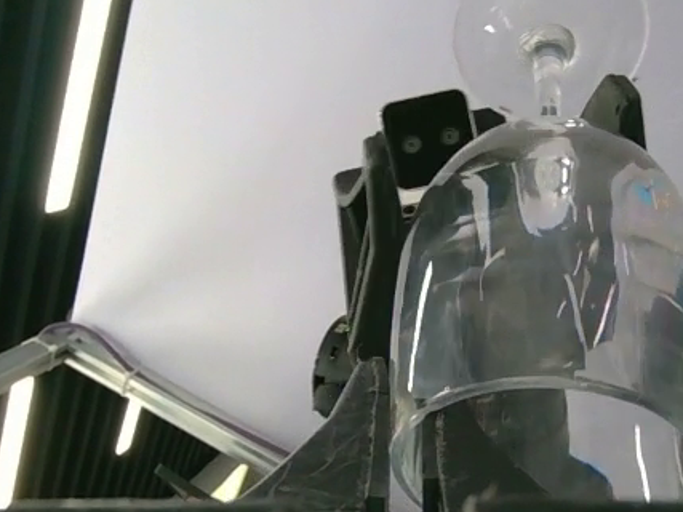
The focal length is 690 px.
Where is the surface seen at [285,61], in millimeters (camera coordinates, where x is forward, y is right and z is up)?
(705, -52, 189)

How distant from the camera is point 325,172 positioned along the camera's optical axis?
0.722 metres

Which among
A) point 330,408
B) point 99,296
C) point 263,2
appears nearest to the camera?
point 330,408

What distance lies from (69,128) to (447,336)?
8.240ft

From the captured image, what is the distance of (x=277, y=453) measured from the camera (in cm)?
83.0

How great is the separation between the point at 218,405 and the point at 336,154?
13.91 inches

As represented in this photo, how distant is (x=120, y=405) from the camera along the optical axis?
3713 millimetres

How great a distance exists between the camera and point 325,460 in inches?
3.65

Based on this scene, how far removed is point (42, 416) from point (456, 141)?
326.9cm

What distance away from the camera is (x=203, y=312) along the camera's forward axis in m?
0.829

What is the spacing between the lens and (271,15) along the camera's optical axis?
2.290 feet

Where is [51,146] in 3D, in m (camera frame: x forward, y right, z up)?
(2.404, -0.930, 0.350)

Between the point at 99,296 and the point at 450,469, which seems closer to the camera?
the point at 450,469

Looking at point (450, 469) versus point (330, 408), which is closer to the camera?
point (450, 469)

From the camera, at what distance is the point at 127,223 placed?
2.736 ft

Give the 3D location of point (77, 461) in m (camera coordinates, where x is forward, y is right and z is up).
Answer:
(3.575, -1.315, -1.039)

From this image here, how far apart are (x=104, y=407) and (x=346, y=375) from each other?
11.593 ft

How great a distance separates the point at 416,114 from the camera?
0.320 metres

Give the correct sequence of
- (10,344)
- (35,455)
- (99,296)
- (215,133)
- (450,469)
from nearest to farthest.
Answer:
(450,469)
(215,133)
(99,296)
(10,344)
(35,455)

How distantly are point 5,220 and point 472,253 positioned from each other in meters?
2.479

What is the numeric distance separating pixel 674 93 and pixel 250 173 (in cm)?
42.4

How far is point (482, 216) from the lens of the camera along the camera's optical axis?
5.51 inches

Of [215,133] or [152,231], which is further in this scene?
[152,231]
